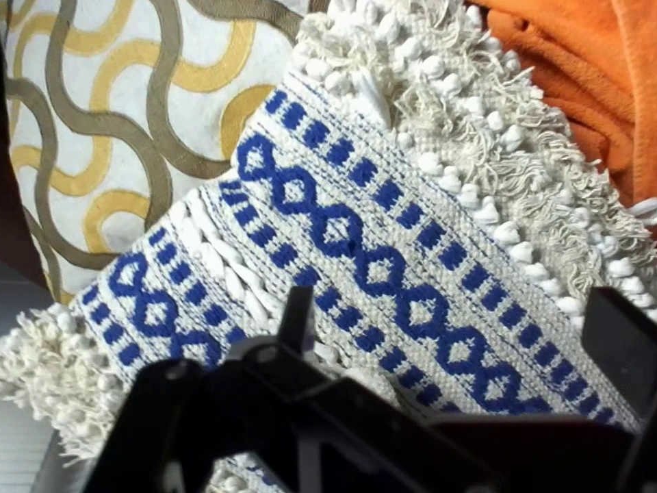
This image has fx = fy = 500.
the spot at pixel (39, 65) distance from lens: 0.48 meters
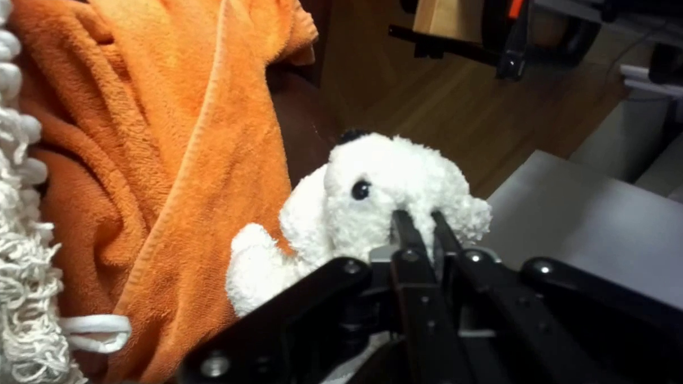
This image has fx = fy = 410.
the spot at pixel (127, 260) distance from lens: 0.26 meters
